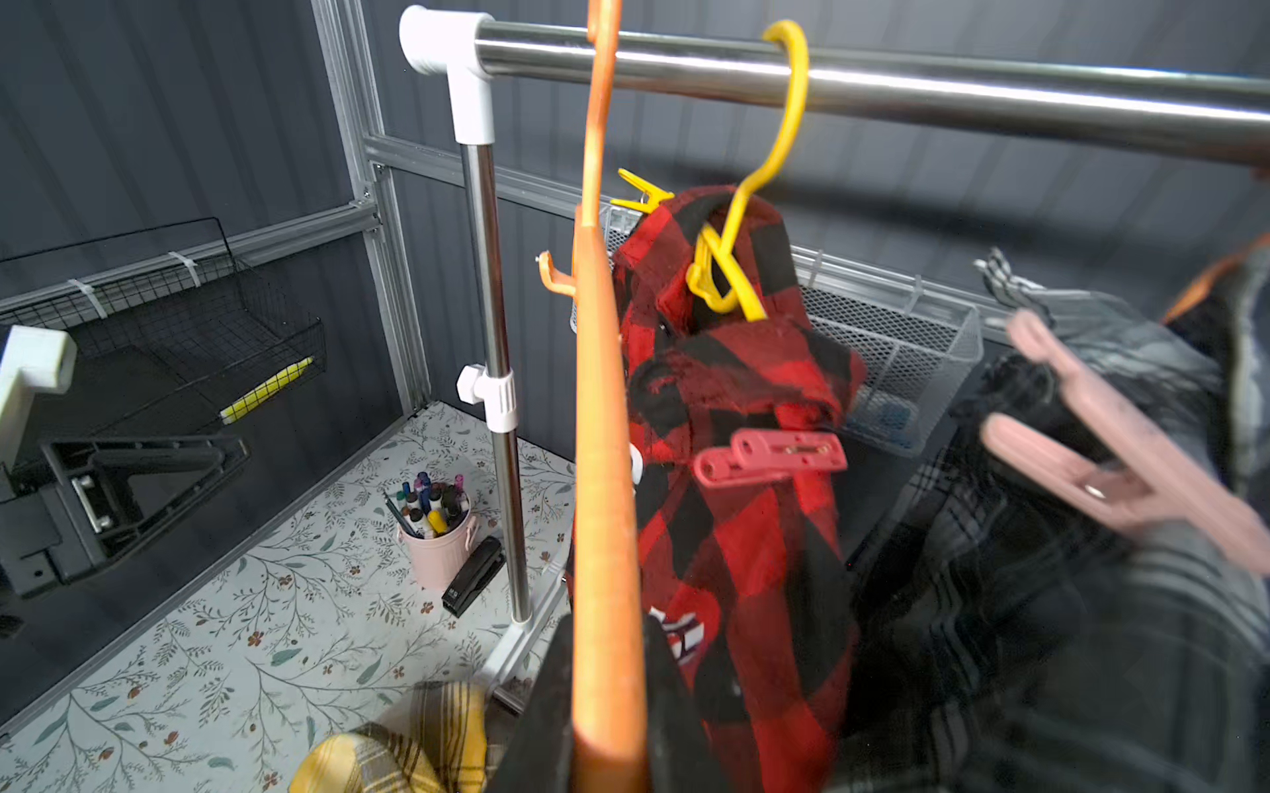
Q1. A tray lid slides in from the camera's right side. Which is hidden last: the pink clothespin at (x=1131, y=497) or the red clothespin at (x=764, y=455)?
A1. the red clothespin

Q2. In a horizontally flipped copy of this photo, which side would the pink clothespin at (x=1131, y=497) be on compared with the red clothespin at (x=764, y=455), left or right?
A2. left

